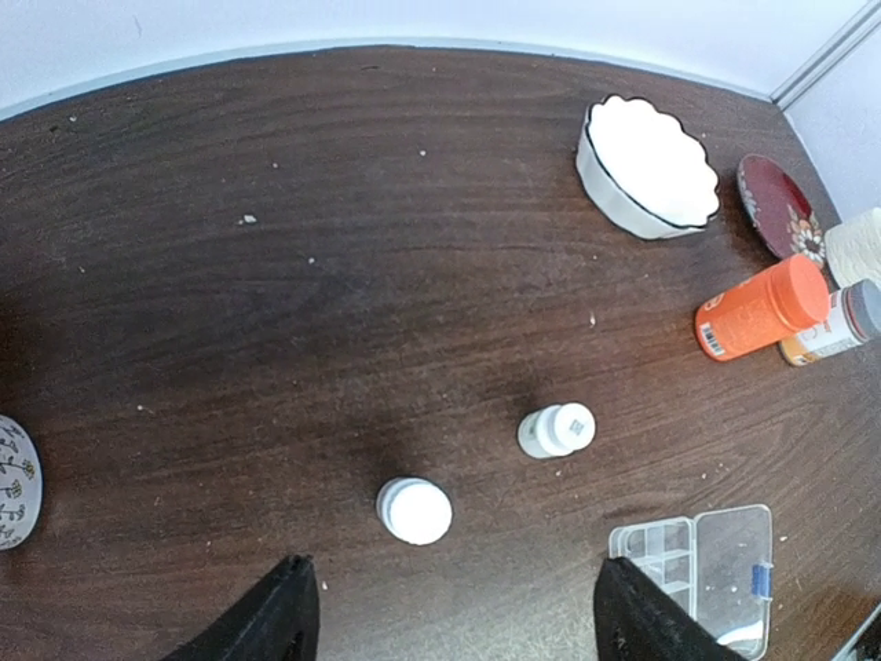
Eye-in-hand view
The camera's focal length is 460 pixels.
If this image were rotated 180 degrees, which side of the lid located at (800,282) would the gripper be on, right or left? right
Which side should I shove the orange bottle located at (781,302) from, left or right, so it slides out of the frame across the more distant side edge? right
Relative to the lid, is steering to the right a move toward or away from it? toward
